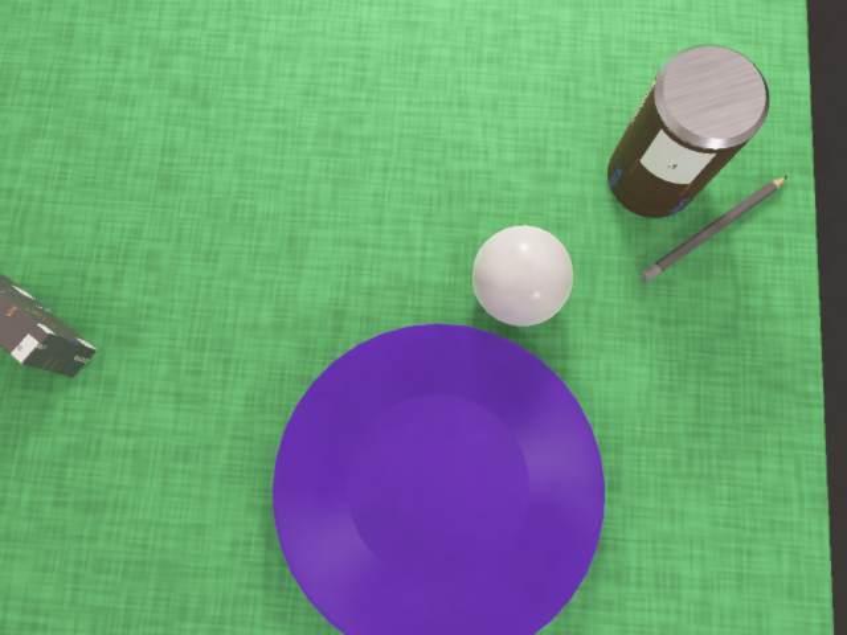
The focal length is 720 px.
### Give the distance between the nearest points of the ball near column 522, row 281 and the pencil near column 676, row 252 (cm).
5.9 centimetres

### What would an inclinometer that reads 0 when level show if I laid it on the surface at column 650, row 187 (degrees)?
90°

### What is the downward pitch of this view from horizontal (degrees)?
78°

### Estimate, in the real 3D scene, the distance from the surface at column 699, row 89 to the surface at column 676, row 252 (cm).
13.1 centimetres

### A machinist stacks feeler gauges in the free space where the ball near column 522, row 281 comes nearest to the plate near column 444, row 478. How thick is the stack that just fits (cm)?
0.9 centimetres

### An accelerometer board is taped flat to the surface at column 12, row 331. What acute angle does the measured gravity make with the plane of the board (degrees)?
90°

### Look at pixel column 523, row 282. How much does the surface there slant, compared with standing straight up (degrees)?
67°

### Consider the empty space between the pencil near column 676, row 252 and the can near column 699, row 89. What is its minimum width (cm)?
2.0 centimetres

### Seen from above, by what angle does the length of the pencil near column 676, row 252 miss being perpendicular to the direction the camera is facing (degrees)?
35°

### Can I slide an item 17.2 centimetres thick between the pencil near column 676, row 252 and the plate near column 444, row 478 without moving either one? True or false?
false

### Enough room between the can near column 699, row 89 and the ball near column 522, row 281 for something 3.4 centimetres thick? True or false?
true

